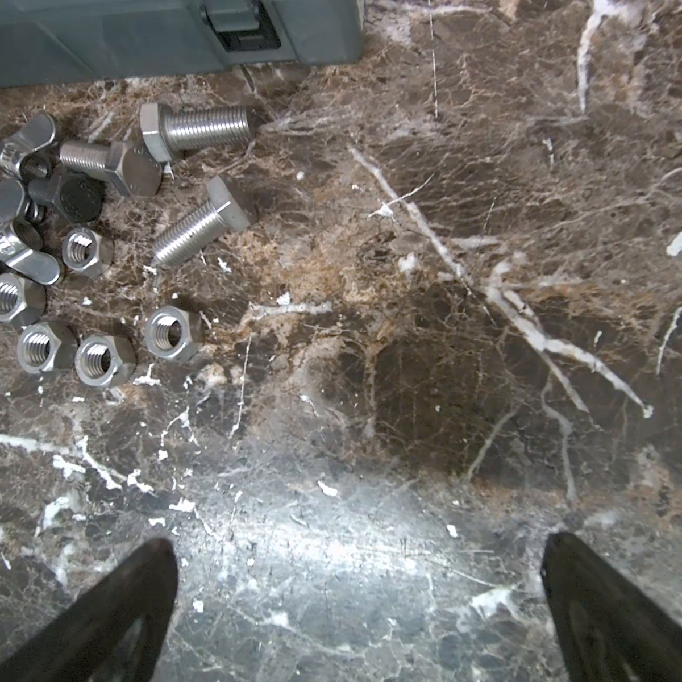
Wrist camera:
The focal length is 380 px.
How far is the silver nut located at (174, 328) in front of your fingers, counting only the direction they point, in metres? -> ~0.113 m
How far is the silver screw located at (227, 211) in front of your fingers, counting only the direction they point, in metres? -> ~0.114 m
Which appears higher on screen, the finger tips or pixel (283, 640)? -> the finger tips
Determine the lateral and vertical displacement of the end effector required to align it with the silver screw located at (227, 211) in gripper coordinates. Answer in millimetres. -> left by 61 mm / up by 58 mm
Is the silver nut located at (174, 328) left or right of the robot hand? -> left
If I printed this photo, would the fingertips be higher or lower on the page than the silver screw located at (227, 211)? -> lower
